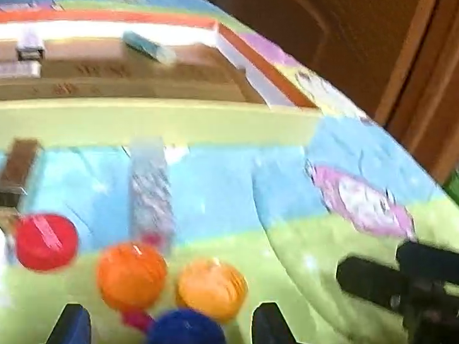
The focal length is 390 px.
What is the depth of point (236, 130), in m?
0.259
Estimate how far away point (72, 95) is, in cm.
28.0
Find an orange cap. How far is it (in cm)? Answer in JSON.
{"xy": [131, 273], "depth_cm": 16.1}
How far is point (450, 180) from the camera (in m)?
0.612
